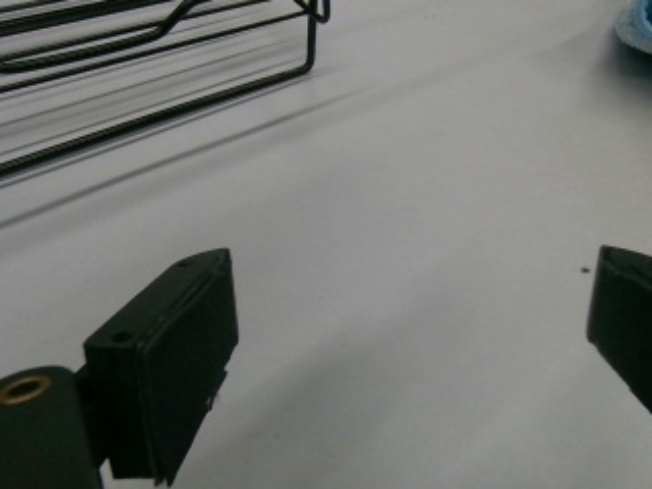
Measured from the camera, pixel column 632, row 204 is 181 mm away.
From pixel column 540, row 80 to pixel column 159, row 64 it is 203 mm.
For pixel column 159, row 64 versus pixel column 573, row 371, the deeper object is pixel column 159, row 64.
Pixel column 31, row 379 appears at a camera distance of 66 mm.
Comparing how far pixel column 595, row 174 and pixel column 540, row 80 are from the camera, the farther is pixel column 540, row 80.
